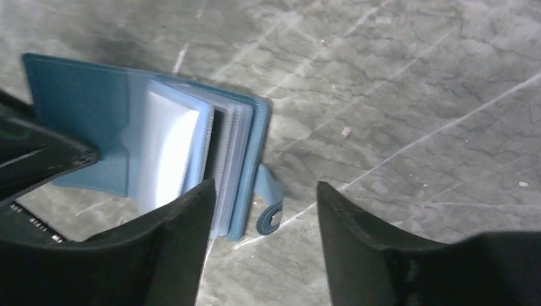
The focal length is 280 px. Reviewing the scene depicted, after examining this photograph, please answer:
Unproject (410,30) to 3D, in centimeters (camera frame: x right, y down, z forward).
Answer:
(7.1, -6.4, 14.5)

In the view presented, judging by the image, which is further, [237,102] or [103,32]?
[103,32]

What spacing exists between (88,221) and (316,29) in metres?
0.25

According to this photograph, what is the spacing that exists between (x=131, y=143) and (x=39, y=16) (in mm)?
118

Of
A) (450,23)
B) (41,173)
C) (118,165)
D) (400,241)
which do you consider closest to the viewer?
(400,241)

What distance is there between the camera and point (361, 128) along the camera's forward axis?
164 mm

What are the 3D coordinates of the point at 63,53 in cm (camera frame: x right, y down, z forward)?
(-16.0, -7.4, 20.6)

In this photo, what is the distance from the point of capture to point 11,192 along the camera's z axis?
0.16 meters

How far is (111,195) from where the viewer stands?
230 millimetres

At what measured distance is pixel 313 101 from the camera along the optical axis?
167mm

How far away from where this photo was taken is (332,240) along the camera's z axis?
0.343 ft

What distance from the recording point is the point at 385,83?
0.507 ft

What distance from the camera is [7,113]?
5.92 inches

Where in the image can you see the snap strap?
(270, 216)

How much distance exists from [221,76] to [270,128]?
0.151ft

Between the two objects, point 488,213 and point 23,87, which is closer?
point 488,213

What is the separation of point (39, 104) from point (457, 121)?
0.841ft

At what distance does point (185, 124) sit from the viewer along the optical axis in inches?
6.23
